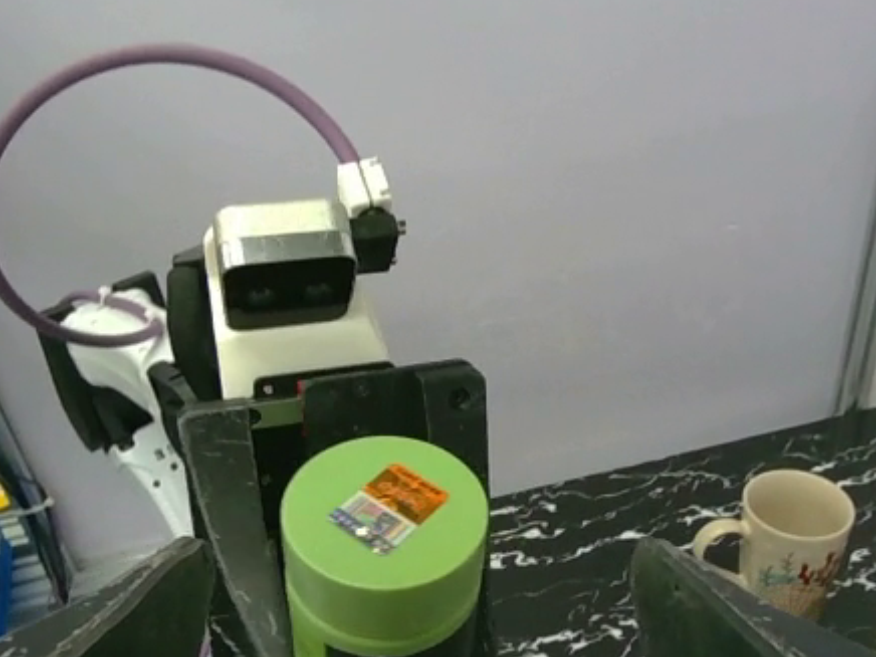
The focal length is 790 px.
Can I get the width of the green lid? Use centimeters. No need to be exact.
Answer:
5 centimetres
